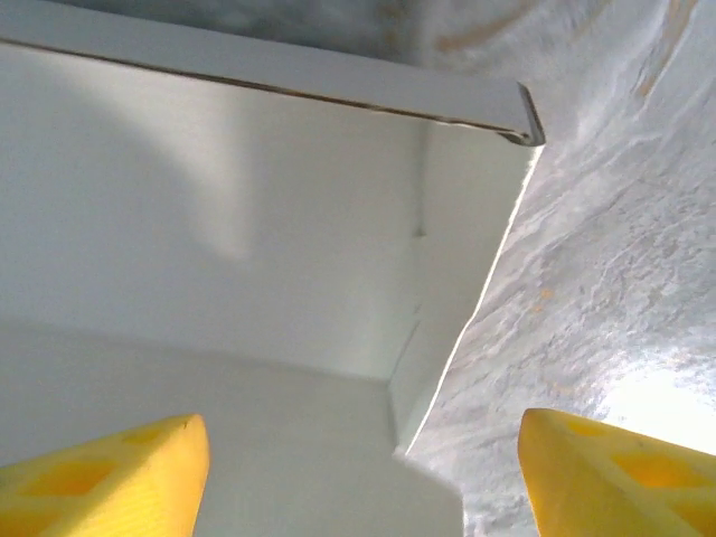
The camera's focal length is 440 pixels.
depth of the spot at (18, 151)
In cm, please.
Close to 12.9 cm.
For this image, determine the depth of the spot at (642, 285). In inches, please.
The camera is 5.5 in from the spot at (642, 285).
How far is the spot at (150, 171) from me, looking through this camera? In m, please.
Looks like 0.130 m.
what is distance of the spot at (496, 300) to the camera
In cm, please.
Approximately 15.0 cm.
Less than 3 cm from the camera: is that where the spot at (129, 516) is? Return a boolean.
false
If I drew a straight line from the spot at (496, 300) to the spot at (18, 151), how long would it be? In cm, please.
Just about 15.7 cm.
